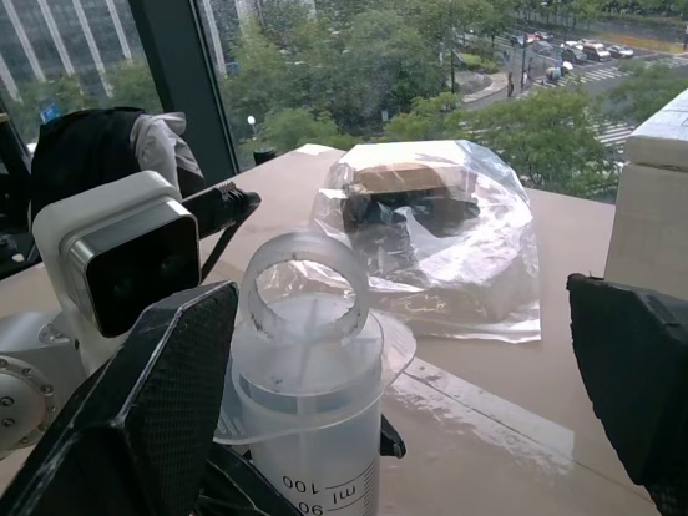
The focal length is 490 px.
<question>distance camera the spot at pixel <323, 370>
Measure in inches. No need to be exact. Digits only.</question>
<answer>7</answer>
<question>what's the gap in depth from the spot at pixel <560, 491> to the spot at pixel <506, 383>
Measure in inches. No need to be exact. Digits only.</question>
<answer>3</answer>
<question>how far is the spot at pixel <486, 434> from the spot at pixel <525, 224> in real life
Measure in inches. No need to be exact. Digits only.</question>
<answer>8</answer>
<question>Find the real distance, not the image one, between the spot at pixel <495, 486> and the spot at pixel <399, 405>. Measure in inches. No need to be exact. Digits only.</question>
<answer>3</answer>
